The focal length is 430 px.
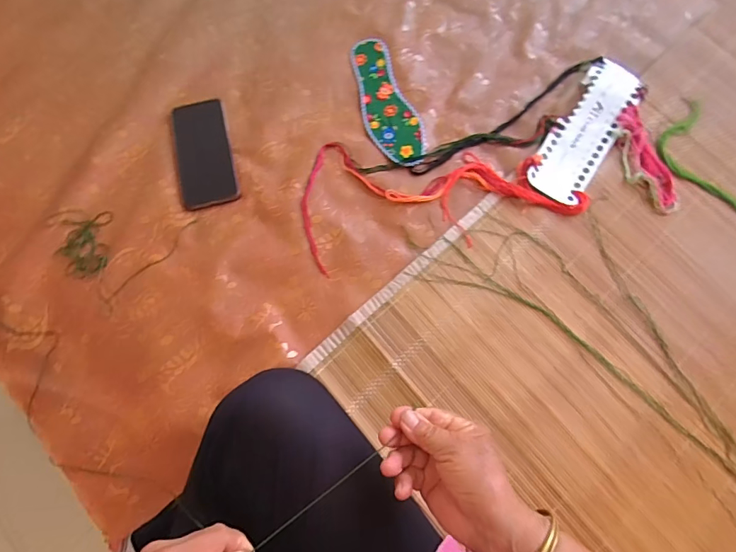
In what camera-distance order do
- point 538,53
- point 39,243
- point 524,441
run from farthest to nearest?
point 538,53 > point 39,243 > point 524,441

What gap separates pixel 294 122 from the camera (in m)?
0.621

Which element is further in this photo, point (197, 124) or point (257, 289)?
point (197, 124)

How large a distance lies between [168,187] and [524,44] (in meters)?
0.577

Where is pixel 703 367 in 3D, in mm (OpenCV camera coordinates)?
(417, 114, 538)

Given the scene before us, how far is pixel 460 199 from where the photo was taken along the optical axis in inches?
23.55

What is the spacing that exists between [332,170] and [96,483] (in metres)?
0.476

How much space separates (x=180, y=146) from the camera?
23.92 inches

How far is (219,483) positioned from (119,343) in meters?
0.248

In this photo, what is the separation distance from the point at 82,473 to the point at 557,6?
933mm

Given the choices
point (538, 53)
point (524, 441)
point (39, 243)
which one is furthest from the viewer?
point (538, 53)

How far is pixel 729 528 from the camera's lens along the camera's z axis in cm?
48.7

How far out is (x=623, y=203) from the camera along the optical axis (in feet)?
1.980

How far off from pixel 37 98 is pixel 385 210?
53.6cm

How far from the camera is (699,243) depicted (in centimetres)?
59.0

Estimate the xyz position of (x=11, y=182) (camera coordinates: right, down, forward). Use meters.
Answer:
(-0.486, -0.127, 0.590)

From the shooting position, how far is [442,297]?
56.0cm

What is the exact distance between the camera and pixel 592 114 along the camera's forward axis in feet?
2.056

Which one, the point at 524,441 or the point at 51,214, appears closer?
the point at 524,441

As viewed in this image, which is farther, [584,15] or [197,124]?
[584,15]

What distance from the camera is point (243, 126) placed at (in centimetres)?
61.6

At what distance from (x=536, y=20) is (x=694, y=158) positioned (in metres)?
0.319

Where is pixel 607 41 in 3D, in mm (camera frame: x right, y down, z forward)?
(371, -363, 670)
